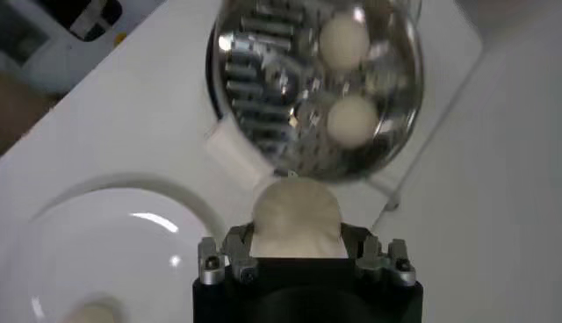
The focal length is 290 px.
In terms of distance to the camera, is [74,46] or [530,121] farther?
[74,46]

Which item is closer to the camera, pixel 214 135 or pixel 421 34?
pixel 214 135

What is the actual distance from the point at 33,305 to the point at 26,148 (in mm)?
231

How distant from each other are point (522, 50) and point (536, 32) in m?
0.05

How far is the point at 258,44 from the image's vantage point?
397mm

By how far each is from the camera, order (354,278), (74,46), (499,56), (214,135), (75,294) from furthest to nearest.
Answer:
(74,46) > (499,56) > (75,294) > (214,135) > (354,278)

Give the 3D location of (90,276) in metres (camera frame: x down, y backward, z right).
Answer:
(0.179, -0.448, -0.305)

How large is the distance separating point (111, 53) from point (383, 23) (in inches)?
17.02

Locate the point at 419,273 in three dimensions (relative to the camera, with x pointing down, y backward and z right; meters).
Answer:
(0.187, -0.483, 0.228)

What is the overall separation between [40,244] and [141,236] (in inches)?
5.27

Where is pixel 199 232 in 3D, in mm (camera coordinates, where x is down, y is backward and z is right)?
(118, -489, -144)

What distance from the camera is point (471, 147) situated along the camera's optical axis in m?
0.58

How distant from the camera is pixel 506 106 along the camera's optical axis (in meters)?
0.59

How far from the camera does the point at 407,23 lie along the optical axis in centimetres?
40.4

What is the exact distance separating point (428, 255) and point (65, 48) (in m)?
1.09

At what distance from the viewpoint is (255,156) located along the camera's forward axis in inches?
13.32

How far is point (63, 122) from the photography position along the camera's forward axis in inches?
17.30

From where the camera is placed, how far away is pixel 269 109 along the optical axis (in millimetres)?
405

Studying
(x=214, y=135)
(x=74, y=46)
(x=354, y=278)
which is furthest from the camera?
(x=74, y=46)

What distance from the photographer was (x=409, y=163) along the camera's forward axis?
0.68m

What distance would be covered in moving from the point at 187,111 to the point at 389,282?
0.45 metres

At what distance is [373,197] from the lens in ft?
2.10

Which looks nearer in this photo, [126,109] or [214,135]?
[214,135]
